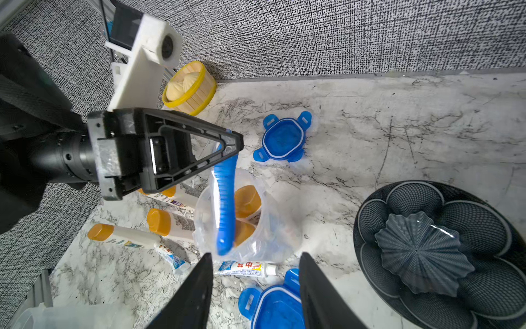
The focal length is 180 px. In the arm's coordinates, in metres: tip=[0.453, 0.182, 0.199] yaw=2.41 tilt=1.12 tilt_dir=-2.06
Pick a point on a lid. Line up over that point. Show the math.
Lid: at (101, 231)
Spot straight below the gripper: (323, 283)
Gap right in the picture ~ -0.326 m
Gap up in the picture ~ 0.066 m
Picture right, in the arm's axes = (cos(yaw), sin(yaw)) = (cos(2.41), sin(2.41)) = (-0.744, 0.668)
Picture up, in the arm's axes = (-sin(yaw), cos(yaw)) = (-0.668, -0.744)
Move = gap right * picture right + gap up * picture up = -0.326 * (-0.744, 0.668) + 0.066 * (-0.668, -0.744) = (0.198, -0.267) m
Goal = tip + move = (0.453, 0.182) + (0.198, -0.267) = (0.651, -0.085) m
Length of the move = sqrt(0.198**2 + (-0.267)**2) = 0.332 m
Lined up before the move (within 0.02 m)? 0.332 >= 0.02, so no
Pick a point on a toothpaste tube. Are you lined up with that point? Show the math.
Toothpaste tube: at (251, 269)
Spot straight below the gripper: (323, 283)
Gap right in the picture ~ -0.097 m
Gap up in the picture ~ 0.017 m
Picture right, in the arm's axes = (cos(yaw), sin(yaw)) = (cos(2.41), sin(2.41)) = (-0.744, 0.668)
Picture up, in the arm's axes = (-sin(yaw), cos(yaw)) = (-0.668, -0.744)
Move = gap right * picture right + gap up * picture up = -0.097 * (-0.744, 0.668) + 0.017 * (-0.668, -0.744) = (0.061, -0.077) m
Goal = tip + move = (0.453, 0.182) + (0.061, -0.077) = (0.514, 0.105) m
Length of the move = sqrt(0.061**2 + (-0.077)**2) = 0.098 m
Lined up (within 0.02 m)? 0.098 >= 0.02, so no
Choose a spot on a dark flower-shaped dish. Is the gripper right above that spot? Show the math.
Dark flower-shaped dish: at (441, 251)
Spot straight below the gripper: (323, 283)
Gap right in the picture ~ 0.122 m
Gap up in the picture ~ 0.022 m
Picture right, in the arm's axes = (cos(yaw), sin(yaw)) = (cos(2.41), sin(2.41)) = (-0.744, 0.668)
Picture up, in the arm's axes = (-sin(yaw), cos(yaw)) = (-0.668, -0.744)
Move = gap right * picture right + gap up * picture up = 0.122 * (-0.744, 0.668) + 0.022 * (-0.668, -0.744) = (-0.105, 0.065) m
Goal = tip + move = (0.453, 0.182) + (-0.105, 0.065) = (0.348, 0.247) m
Length of the move = sqrt((-0.105)**2 + 0.065**2) = 0.123 m
Lined up (within 0.02 m)? 0.123 >= 0.02, so no
